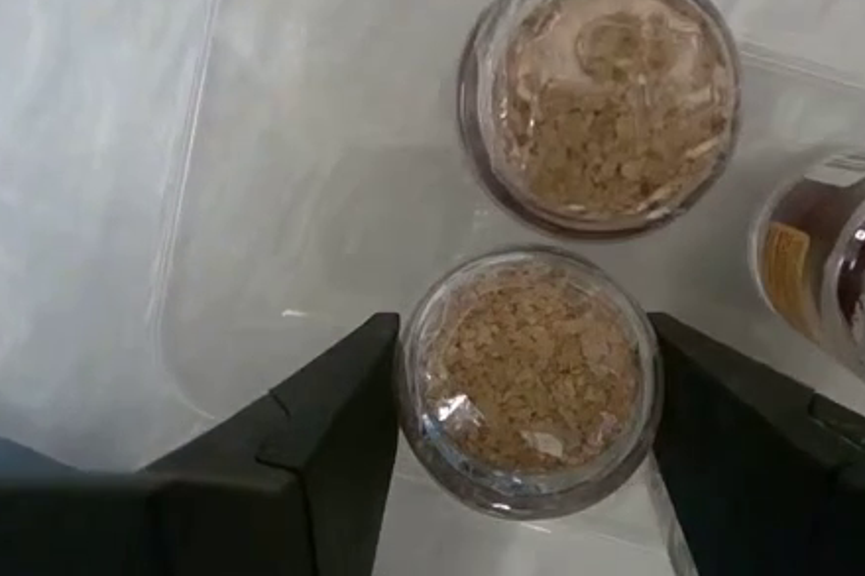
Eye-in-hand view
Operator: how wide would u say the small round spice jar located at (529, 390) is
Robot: 36 millimetres
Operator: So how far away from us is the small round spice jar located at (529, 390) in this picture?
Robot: 83 millimetres
